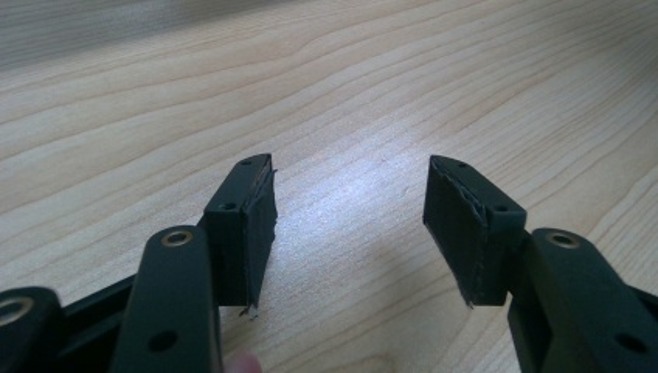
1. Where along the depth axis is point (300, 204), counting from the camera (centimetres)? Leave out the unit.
12.0
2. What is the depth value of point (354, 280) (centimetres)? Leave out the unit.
11.1
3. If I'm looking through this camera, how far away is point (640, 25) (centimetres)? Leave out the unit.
23.3
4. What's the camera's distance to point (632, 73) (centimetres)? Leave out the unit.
20.3
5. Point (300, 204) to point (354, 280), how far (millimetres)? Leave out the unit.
32
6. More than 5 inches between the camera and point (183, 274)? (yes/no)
No
